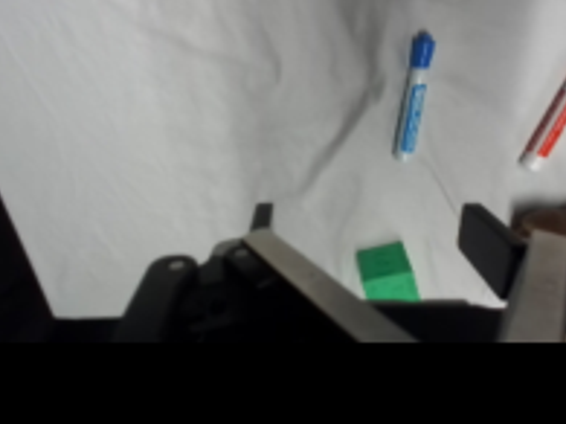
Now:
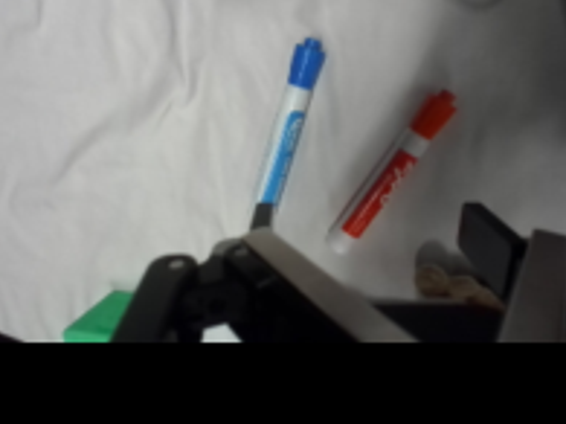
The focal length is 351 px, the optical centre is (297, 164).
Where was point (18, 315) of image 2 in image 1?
hidden
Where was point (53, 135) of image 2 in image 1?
[299, 156]
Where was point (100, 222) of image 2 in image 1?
[343, 205]
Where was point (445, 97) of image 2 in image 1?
out of view
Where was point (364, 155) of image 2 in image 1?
[539, 102]
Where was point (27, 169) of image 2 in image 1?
[278, 187]
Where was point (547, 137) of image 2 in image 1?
out of view
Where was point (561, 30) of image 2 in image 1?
out of view
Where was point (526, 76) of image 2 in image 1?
out of view
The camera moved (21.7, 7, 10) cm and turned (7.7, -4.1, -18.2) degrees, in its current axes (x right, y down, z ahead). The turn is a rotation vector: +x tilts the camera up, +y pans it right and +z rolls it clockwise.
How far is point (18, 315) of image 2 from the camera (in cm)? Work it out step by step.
In image 1: hidden, so can't triangulate
Estimated depth ~ 33.8 cm
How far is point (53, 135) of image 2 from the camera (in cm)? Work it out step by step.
In image 1: (299, 156)
Lens distortion: small
With the camera's turn undone = (299, 156) rotated by (-7.7, 4.1, 18.2) degrees = (319, 208)
Parallax in x = 319 - 53 = 266 px
Pixels from centre = 319 - 297 = 22 px
Depth = (focal length * move right - pixels from centre * move ahead) / parallax = (351 * 21.7 - 22 * 10) / 266 = (7616.7 - 220) / 266 = 7396.7 / 266 = 27.8 cm
